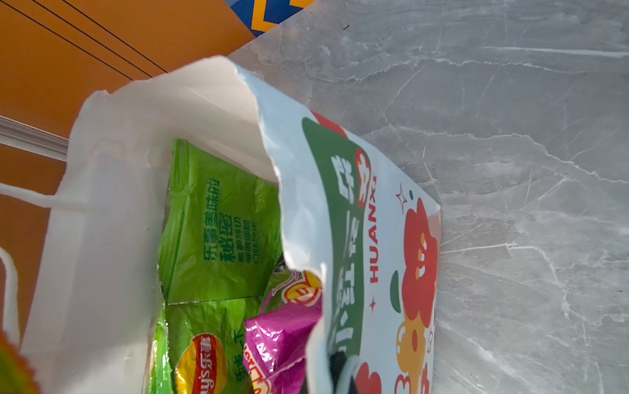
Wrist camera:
Operator: Estimate how far from the lens the spot at pixel x=340, y=39 is. [cm]
Robot: 42.2
Operator: Estimate how far from the lens the spot at pixel x=172, y=156 is. [cm]
Robot: 16.3
Operator: Estimate how far from the lens the spot at pixel x=485, y=259 is. [cm]
Robot: 26.7
Operator: Estimate how far from the lens the spot at pixel x=530, y=100 is. [cm]
Robot: 28.0
